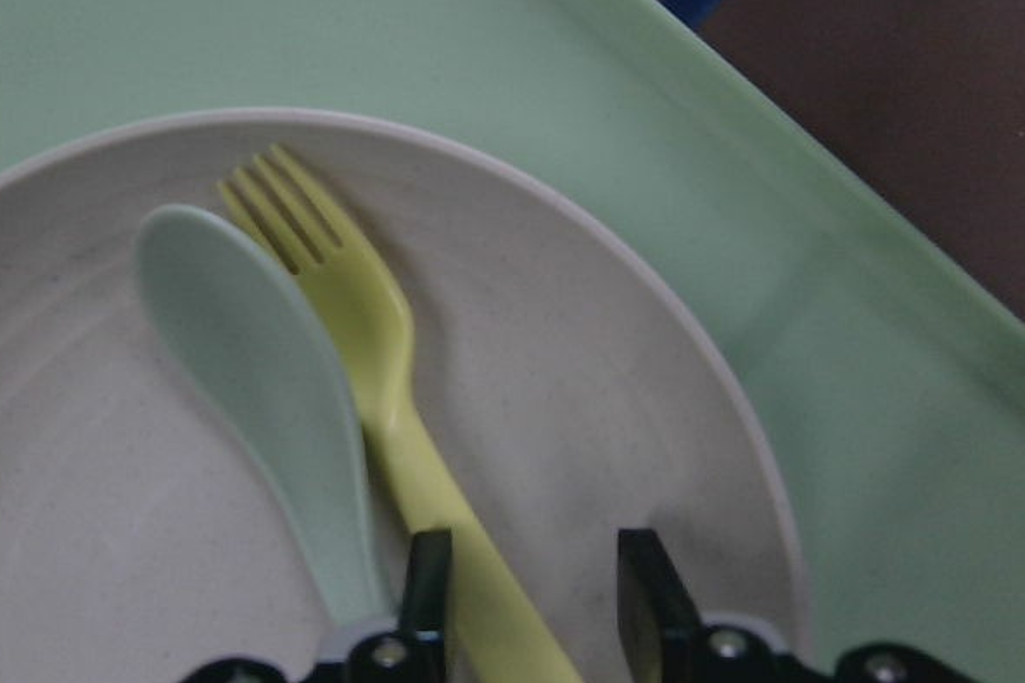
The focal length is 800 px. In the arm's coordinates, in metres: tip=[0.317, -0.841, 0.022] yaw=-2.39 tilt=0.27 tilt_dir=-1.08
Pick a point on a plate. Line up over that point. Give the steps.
Plate: at (109, 548)
Going straight down, the gripper lands at: (525, 567)
Gap right in the image ≈ -0.089 m
Gap up in the image ≈ 0.005 m
Image right, in the arm's axes = (cos(yaw), sin(yaw)) = (cos(-2.39), sin(-2.39)) = (-0.731, -0.683)
Image up, in the arm's axes = (-sin(yaw), cos(yaw)) = (0.683, -0.731)
Move = gap right × image right + gap up × image up = -0.089 × (-0.731, -0.683) + 0.005 × (0.683, -0.731) = (0.068, 0.057) m
Target = tip + move = (0.317, -0.841) + (0.068, 0.057) = (0.385, -0.784) m
Distance to move = √(0.068² + 0.057²) = 0.089 m
Already lined up (within 0.02 m)? 0.089 ≥ 0.02, so no
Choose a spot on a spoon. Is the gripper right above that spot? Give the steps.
Spoon: at (227, 310)
Going straight down, the gripper lands at: (525, 567)
Gap right in the image ≈ -0.063 m
Gap up in the image ≈ 0.055 m
Image right, in the arm's axes = (cos(yaw), sin(yaw)) = (cos(-2.39), sin(-2.39)) = (-0.731, -0.683)
Image up, in the arm's axes = (-sin(yaw), cos(yaw)) = (0.683, -0.731)
Move = gap right × image right + gap up × image up = -0.063 × (-0.731, -0.683) + 0.055 × (0.683, -0.731) = (0.084, 0.003) m
Target = tip + move = (0.317, -0.841) + (0.084, 0.003) = (0.401, -0.838) m
Distance to move = √(0.084² + 0.003²) = 0.084 m
Lined up (within 0.02 m)? 0.084 ≥ 0.02, so no
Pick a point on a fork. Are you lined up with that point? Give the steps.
Fork: at (277, 203)
Going straight down, the gripper lands at: (525, 567)
Gap right in the image ≈ -0.053 m
Gap up in the image ≈ 0.078 m
Image right, in the arm's axes = (cos(yaw), sin(yaw)) = (cos(-2.39), sin(-2.39)) = (-0.731, -0.683)
Image up, in the arm's axes = (-sin(yaw), cos(yaw)) = (0.683, -0.731)
Move = gap right × image right + gap up × image up = -0.053 × (-0.731, -0.683) + 0.078 × (0.683, -0.731) = (0.092, -0.021) m
Target = tip + move = (0.317, -0.841) + (0.092, -0.021) = (0.409, -0.862) m
Distance to move = √(0.092² + (-0.021)²) = 0.094 m
Lined up (within 0.02 m)? 0.094 ≥ 0.02, so no
